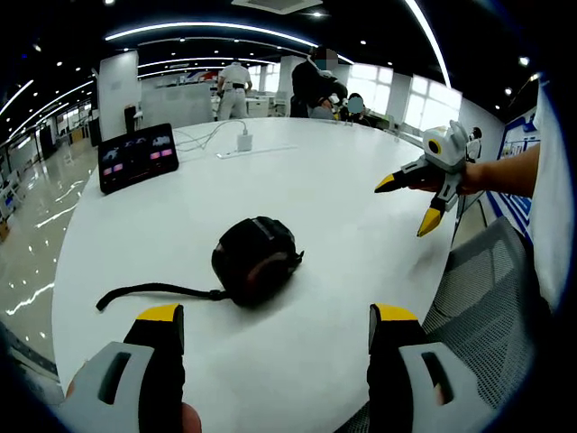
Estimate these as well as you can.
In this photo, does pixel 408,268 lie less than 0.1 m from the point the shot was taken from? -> nope
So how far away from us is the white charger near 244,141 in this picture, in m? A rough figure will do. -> 0.54
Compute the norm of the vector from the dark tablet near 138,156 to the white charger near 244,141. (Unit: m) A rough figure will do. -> 0.32
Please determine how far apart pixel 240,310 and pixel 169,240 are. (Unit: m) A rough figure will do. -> 0.16
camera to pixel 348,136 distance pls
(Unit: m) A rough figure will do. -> 0.99
